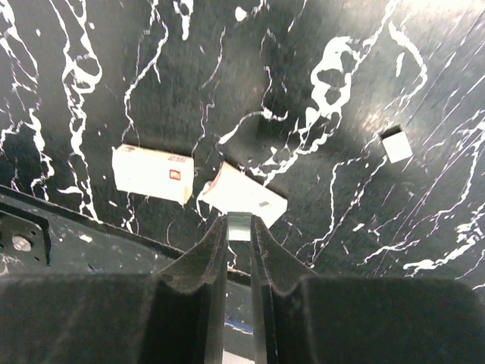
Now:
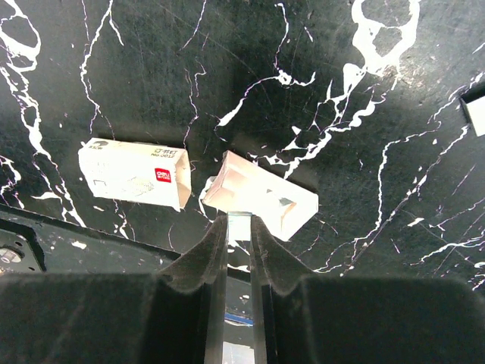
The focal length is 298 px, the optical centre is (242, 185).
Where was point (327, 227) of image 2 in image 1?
[294, 229]
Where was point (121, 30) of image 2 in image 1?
[161, 72]
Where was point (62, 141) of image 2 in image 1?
[97, 145]
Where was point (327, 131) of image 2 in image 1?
[295, 153]
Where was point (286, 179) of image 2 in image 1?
[264, 186]
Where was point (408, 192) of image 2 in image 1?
[352, 203]
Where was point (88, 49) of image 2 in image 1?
[134, 82]
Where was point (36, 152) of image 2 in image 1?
[73, 152]
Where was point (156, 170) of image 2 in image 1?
[170, 170]
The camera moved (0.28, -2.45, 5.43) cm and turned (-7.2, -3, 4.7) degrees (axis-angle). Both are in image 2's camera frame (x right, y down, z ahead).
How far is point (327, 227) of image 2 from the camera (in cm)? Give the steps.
Same point in image 1: (294, 229)
Lens distortion: small
Corrected for the turn = (294, 229) rotated by (7.2, 3, -4.7) degrees = (312, 187)
Shift in y = 187 - 227 = -40 px
Pixels from centre = 187 - 185 = 2 px
Depth = (focal length × move down - pixels from centre × move ahead) / shift = (298 × (-2.45) - 2 × 5.43) / (-40) = (-730.1 - 10.86) / (-40) = -740.96 / (-40) = 18.5 cm
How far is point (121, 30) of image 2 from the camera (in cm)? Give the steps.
Same point in image 1: (161, 72)
Lens distortion: small
Corrected for the turn = (161, 72) rotated by (7.2, 3, -4.7) degrees = (163, 36)
Shift in x = 163 - 121 = 42 px
Pixels from centre = 163 - 242 = -79 px
Depth = (focal length × move right - pixels from centre × move ahead) / shift = (298 × 0.28 - (-79) × 5.43) / 42 = (83.44 - (-428.97)) / 42 = 512.41 / 42 = 12.2 cm
